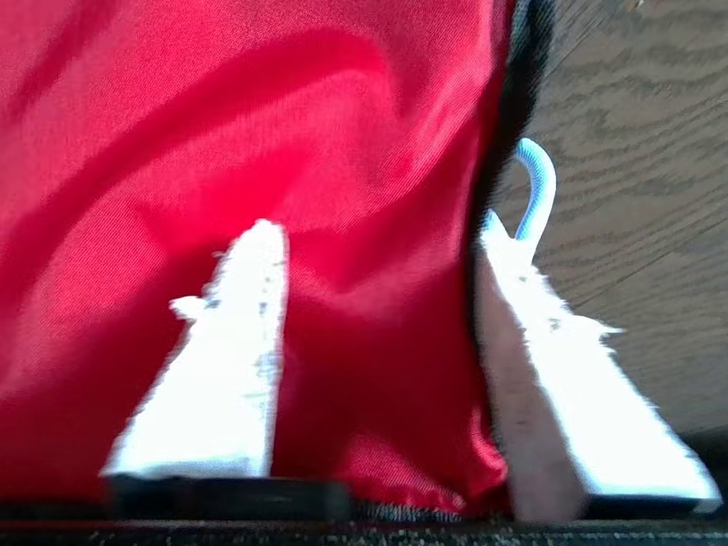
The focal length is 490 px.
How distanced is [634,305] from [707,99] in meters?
0.124

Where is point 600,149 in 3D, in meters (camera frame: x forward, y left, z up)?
(0.201, -0.094, 0.050)

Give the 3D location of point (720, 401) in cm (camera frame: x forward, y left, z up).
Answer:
(35.8, -25.1, -9.1)

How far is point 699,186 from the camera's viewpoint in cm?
21.5

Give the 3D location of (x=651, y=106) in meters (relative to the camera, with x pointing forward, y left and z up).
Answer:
(0.187, -0.106, 0.062)

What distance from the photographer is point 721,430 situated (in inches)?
15.57

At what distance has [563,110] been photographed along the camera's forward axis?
18.8cm

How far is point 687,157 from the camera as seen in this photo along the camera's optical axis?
0.668 ft

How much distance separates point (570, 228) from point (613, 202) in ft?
0.069

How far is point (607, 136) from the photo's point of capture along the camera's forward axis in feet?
0.645

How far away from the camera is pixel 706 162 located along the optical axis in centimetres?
20.6

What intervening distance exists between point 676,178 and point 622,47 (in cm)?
7.0

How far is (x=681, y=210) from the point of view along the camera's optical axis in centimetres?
22.5

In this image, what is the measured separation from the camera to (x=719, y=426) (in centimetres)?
39.1

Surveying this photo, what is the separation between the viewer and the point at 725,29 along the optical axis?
16.7cm

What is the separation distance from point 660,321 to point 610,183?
0.117 meters

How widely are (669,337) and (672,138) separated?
5.86 inches

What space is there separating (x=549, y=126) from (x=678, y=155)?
0.184 feet
